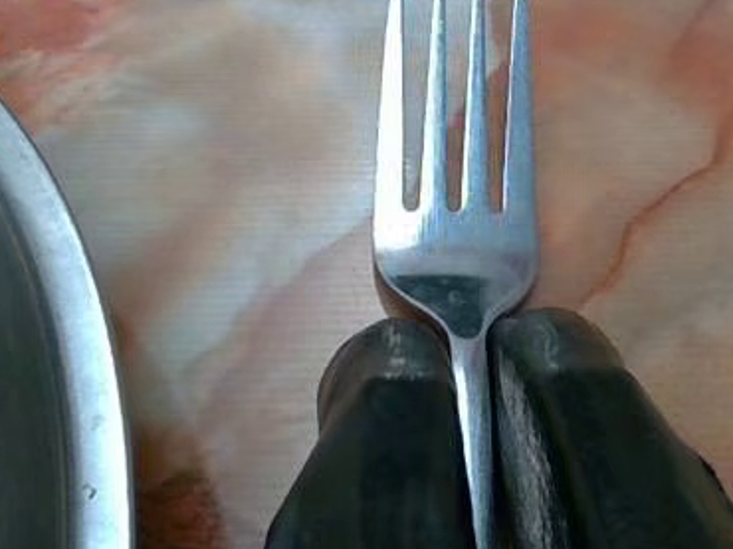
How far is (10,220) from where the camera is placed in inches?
3.28

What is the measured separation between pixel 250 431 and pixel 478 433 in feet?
0.094

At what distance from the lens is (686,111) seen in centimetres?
12.8

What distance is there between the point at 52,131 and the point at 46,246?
2.19 inches

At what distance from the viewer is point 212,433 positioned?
0.100 m

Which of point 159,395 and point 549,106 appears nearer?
point 159,395

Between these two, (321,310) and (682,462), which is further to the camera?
(321,310)

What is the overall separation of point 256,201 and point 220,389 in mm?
31

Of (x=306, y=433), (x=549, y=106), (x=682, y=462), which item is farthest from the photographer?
(x=549, y=106)

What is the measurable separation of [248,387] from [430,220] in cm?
3.6

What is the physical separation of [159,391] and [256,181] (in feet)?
0.119

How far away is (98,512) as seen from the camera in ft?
0.220

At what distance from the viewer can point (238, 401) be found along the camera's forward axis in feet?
0.335

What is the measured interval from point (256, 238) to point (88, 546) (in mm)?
58

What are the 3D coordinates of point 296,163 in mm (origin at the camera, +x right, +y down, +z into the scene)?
(-11, -17, 123)

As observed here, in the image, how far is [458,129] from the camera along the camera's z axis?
5.00 inches

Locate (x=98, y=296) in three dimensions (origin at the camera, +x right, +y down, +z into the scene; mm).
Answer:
(-26, 2, 78)

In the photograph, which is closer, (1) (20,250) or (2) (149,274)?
(1) (20,250)

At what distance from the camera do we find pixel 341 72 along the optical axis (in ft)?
0.440

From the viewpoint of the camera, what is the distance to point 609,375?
8.4 cm

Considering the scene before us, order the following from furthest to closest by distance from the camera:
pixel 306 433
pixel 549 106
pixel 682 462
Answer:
pixel 549 106 → pixel 306 433 → pixel 682 462

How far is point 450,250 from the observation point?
115 millimetres

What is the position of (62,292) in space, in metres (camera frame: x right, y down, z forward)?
(-0.030, 0.002, 0.078)
